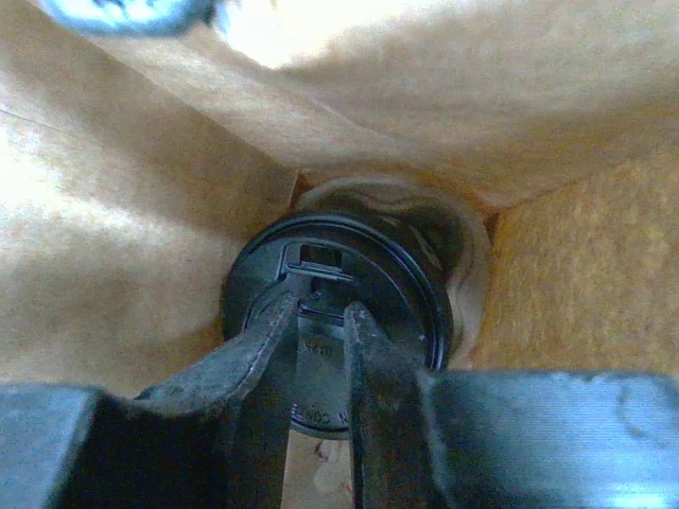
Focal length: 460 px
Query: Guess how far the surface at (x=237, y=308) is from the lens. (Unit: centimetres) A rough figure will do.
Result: The surface at (x=237, y=308) sits about 17 centimetres away.
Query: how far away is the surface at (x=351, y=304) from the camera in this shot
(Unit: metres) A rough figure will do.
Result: Roughly 0.14 metres from the viewpoint.
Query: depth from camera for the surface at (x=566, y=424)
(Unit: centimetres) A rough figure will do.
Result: Close to 3 centimetres.
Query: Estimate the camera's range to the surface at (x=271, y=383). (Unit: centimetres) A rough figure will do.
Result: Its depth is about 10 centimetres.
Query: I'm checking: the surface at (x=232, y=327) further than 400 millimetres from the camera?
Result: no
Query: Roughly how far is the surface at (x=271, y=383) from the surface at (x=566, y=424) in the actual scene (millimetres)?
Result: I'd say 77 millimetres.
